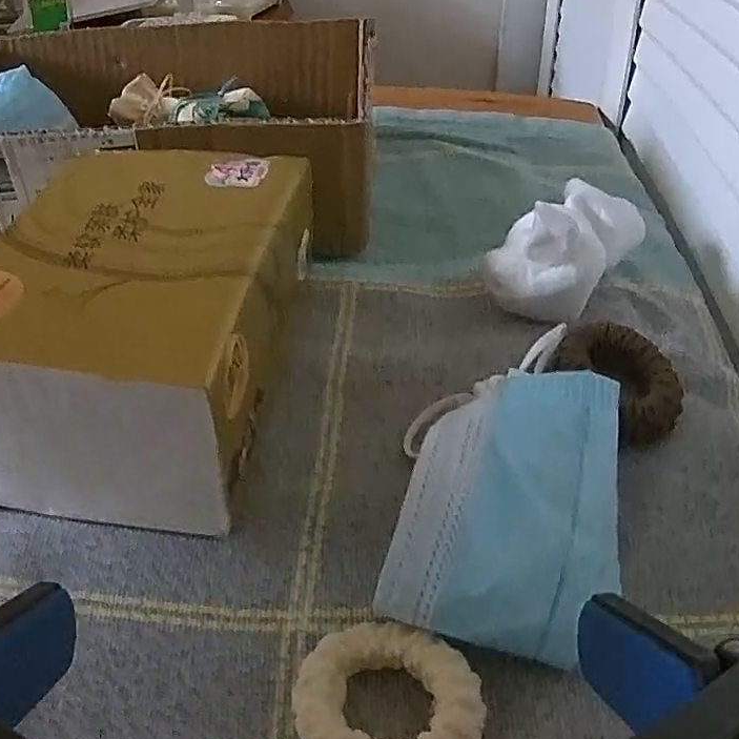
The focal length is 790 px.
(1) Which way should the camera turn, right or left, for the face mask to leave the frame before whatever is at the centre of the current view does?
Solution: left
(2) If the centre marker had to be moved to sit on the face mask, should the marker go left or right?
Solution: right
